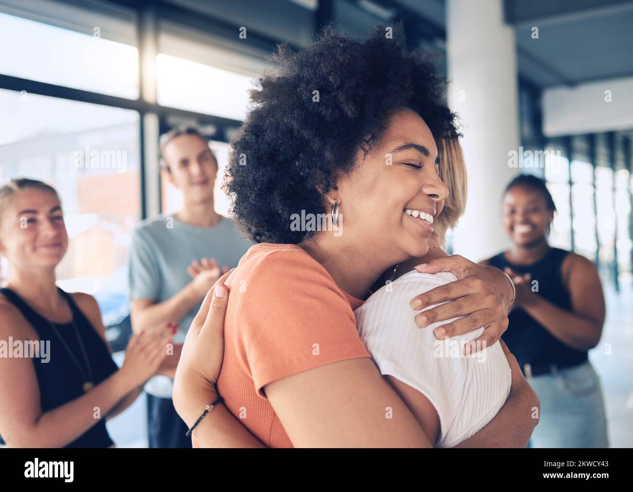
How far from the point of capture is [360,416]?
2.33 ft

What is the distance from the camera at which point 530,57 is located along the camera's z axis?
7.46 metres

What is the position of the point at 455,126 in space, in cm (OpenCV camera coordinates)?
(34, -29, 129)

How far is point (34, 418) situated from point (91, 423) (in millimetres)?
175

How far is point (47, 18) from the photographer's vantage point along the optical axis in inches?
115

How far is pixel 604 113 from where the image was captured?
28.3ft

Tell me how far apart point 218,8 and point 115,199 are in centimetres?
163

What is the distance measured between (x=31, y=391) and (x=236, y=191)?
2.93 feet

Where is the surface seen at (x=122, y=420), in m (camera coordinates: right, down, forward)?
(-1.50, 1.35, 4.08)

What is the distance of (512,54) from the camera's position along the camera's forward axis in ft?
15.7

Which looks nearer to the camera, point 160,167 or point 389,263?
point 389,263

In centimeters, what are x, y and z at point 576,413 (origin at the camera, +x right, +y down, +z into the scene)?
(110, 71, 223)

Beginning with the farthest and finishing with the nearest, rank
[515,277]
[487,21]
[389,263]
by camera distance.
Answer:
1. [487,21]
2. [515,277]
3. [389,263]

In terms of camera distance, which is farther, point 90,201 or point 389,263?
point 90,201

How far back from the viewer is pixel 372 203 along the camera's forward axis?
100cm

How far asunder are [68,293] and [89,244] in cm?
155

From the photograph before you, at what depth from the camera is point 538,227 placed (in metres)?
2.42

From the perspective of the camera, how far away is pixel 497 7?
4633 millimetres

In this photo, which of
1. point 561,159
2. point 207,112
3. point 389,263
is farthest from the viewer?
point 561,159

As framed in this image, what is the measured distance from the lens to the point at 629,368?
5773 mm

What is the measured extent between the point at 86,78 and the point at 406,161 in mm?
2665

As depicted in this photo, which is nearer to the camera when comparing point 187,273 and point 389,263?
point 389,263

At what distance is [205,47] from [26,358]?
2.93m
